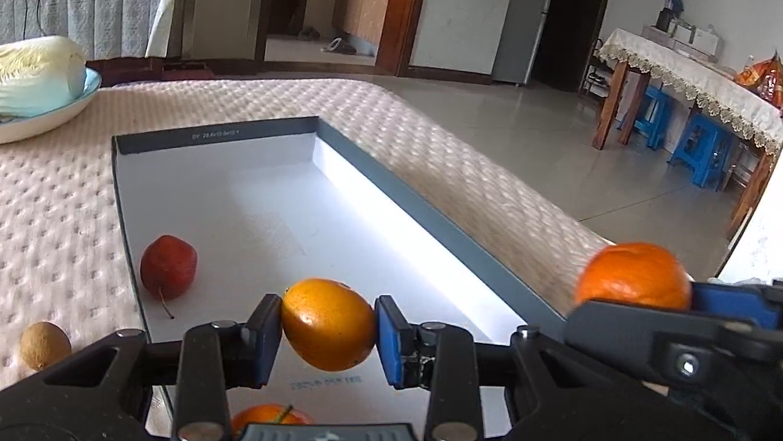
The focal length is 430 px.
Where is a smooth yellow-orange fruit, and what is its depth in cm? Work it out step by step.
Location: (330, 324)
Endpoints: (329, 280), (329, 372)
Size in the image = 372 − 280 = 92 px
True size ≈ 3.1 cm
Depth = focal length × true size ÷ size in the image = 430 × 3.1 ÷ 92 = 14.5 cm
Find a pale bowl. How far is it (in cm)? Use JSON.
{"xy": [14, 129], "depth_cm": 31.0}
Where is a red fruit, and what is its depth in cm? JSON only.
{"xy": [168, 267], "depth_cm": 20.3}
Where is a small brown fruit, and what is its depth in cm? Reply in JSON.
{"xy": [43, 345], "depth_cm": 15.2}
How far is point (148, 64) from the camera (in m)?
1.592
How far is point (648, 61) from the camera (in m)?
1.746
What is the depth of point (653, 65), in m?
1.725
